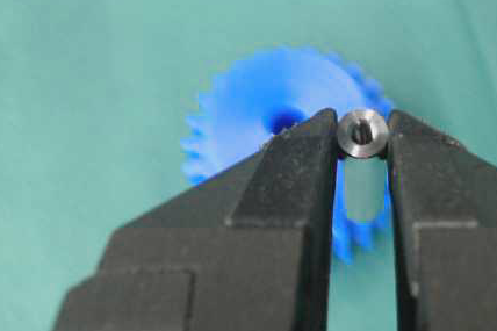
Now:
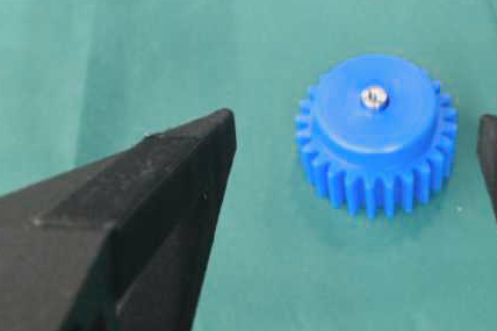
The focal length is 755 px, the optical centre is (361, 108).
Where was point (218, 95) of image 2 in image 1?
[88, 104]
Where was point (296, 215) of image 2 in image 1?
hidden
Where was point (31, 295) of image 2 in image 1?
on the gripper
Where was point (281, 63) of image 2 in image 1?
[170, 49]
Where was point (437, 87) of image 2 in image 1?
[374, 93]
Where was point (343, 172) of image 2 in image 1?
hidden
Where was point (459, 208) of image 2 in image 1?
hidden
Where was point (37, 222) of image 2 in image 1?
on the gripper
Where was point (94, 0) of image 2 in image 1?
out of view
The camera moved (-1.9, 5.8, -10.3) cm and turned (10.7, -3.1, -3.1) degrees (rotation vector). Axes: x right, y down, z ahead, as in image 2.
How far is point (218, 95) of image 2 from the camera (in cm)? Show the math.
In image 1: (88, 104)
Lens distortion: small
Corrected for the turn = (88, 104) rotated by (-10.7, 3.1, 3.1) degrees = (127, 232)
Shift in y = 232 - 95 = 137 px
Pixels from centre = 232 - 108 = 124 px
Depth = (focal length * move down - pixels from centre * move ahead) / shift = (755 * 5.8 - 124 * (-10.3)) / 137 = (4379 - (-1277.2)) / 137 = 5656.2 / 137 = 41.3 cm
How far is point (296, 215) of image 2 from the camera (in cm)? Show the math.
In image 1: hidden, so can't triangulate
Estimated depth ~ 37.2 cm
